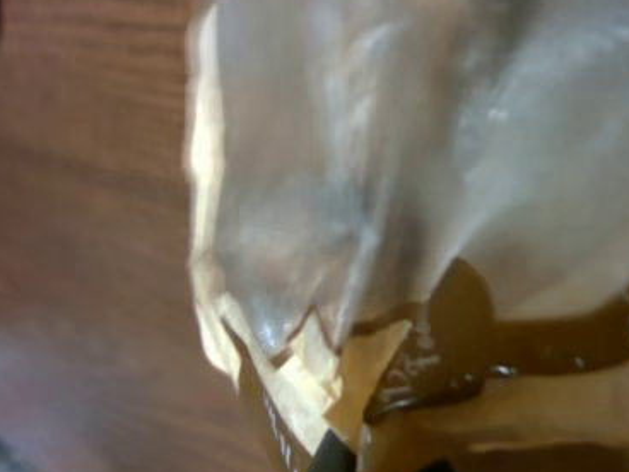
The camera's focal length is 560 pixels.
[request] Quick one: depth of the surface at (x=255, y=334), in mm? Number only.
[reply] 158
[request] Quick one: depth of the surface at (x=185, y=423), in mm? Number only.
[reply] 243
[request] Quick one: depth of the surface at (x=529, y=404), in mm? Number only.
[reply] 102
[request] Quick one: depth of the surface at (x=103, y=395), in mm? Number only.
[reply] 303
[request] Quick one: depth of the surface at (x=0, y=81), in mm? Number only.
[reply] 225
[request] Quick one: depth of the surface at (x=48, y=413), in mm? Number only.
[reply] 395
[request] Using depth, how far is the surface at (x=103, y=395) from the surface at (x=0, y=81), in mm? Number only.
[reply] 160
